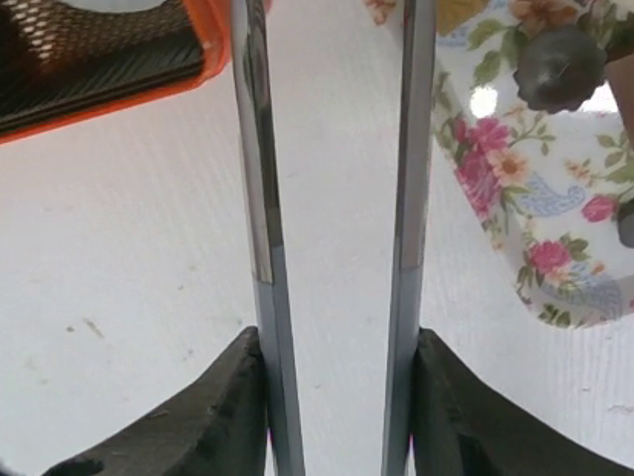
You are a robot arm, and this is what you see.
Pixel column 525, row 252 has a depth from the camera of 282 millimeters.
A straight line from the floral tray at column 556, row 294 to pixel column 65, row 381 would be 301 millimeters long.
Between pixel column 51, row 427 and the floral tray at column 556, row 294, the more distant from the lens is pixel column 51, row 427.
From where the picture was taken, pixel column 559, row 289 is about 292 millimeters away.
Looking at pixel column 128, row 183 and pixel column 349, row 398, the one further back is pixel column 349, row 398.
